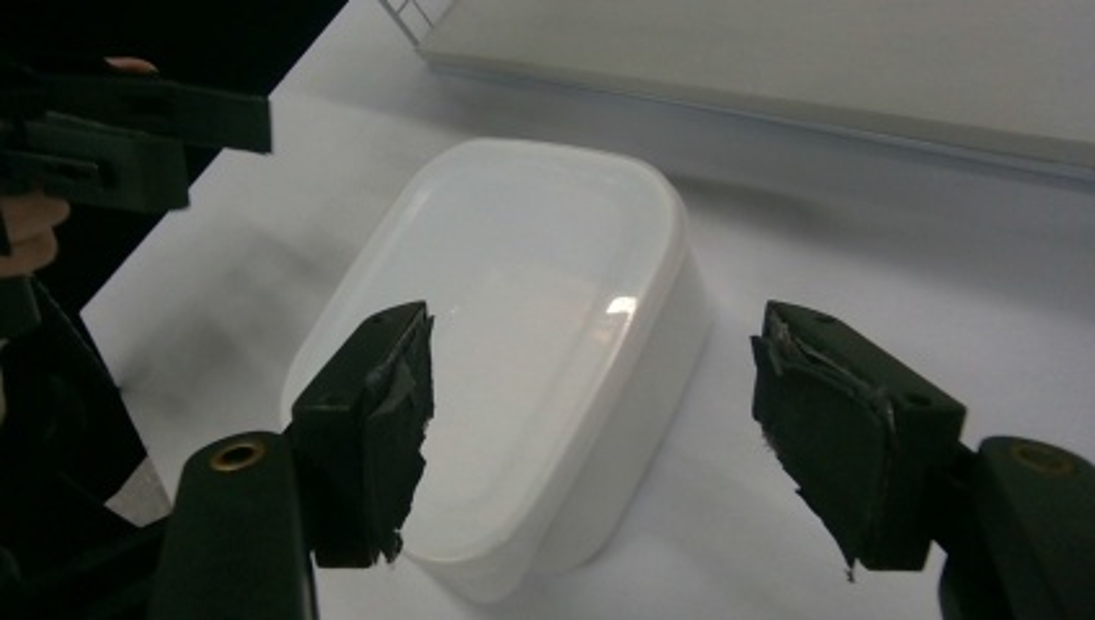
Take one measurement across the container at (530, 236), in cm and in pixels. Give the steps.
Real size ≈ 12.2 cm
Edges: (360, 258), (658, 444)
Size in pixels = √((658 - 360)² + (444 - 258)²) = 351 px
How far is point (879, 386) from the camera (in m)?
0.07
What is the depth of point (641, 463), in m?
0.19
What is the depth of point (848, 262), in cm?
18.7
